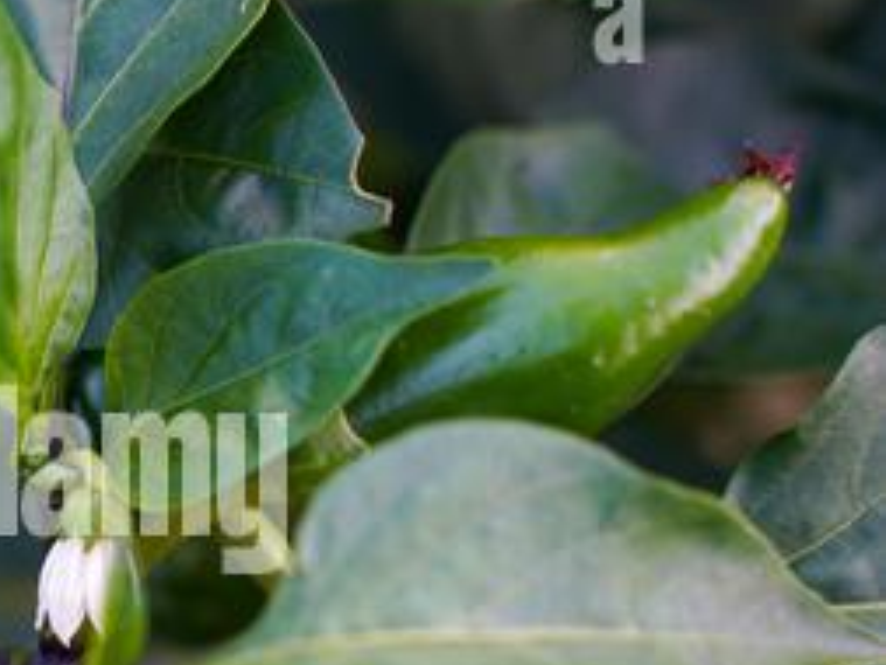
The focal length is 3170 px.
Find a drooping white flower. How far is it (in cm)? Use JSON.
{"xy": [78, 586], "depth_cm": 40.9}
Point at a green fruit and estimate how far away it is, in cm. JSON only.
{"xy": [579, 316], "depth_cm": 42.5}
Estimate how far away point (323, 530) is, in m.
0.383
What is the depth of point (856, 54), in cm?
62.1
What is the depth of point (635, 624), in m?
0.374
